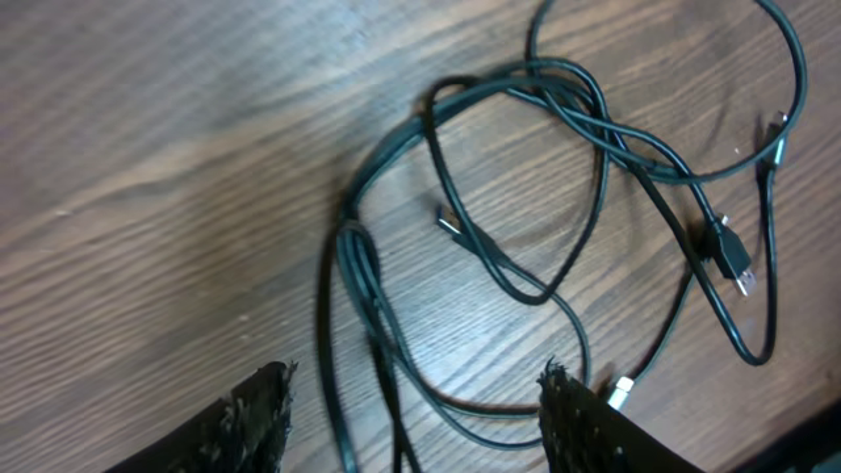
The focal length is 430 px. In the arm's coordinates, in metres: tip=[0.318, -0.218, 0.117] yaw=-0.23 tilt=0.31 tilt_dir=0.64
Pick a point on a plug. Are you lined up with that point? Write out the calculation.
Plug: pixel (726, 250)
Spot straight below the gripper: (369, 251)
Offset right in the image ≈ 0.196 m
Offset up in the image ≈ -0.002 m
Image right, in the arm's axes = (cos(yaw), sin(yaw)) = (cos(-0.23), sin(-0.23)) = (0.974, -0.228)
Image up, in the arm's axes = (-sin(yaw), cos(yaw)) = (0.228, 0.974)
Move = offset right × image right + offset up × image up = 0.196 × (0.974, -0.228) + (-0.002) × (0.228, 0.974) = (0.190, -0.047) m
Target = tip + move = (0.318, -0.218) + (0.190, -0.047) = (0.508, -0.265) m
Distance to move = √(0.190² + (-0.047)²) = 0.196 m
Lined up (within 0.02 m)? 0.196 ≥ 0.02, so no
